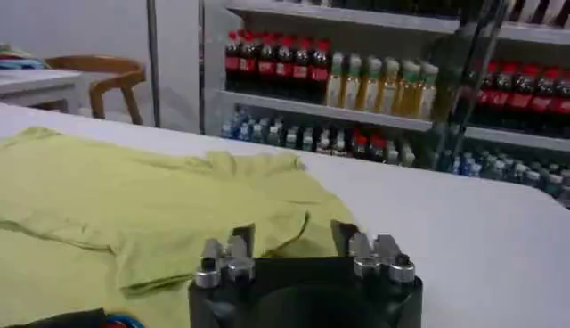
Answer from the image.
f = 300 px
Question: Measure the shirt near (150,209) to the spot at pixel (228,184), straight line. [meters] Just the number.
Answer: 0.102

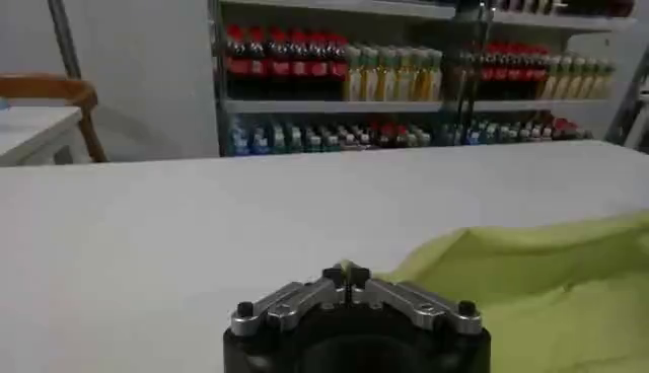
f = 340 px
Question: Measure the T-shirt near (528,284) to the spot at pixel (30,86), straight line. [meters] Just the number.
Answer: 1.722

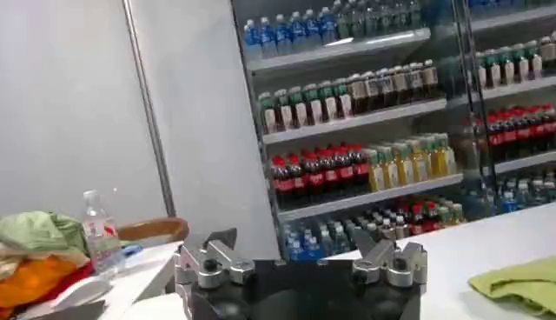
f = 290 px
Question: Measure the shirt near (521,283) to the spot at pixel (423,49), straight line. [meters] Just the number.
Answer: 1.365

